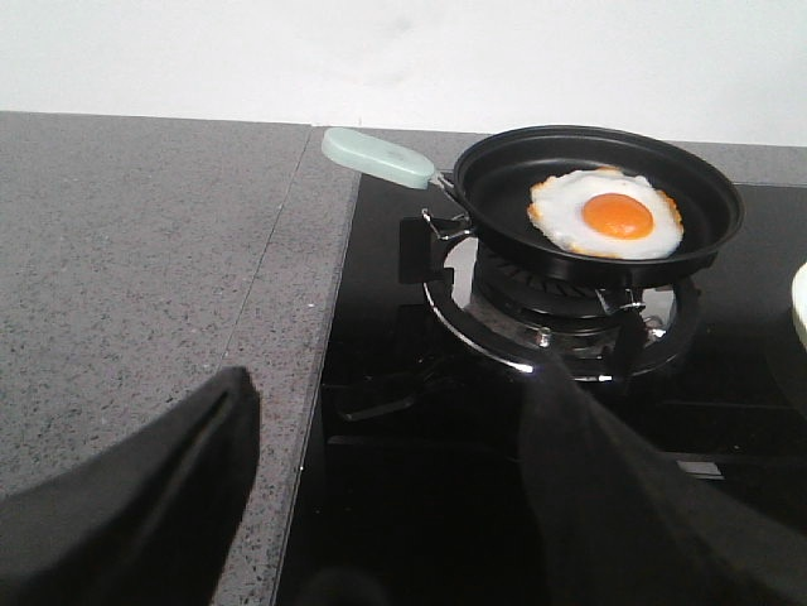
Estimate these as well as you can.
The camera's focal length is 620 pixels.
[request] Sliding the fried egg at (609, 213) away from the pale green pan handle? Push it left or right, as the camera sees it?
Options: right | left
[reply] right
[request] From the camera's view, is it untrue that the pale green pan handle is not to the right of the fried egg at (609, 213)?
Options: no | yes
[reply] no
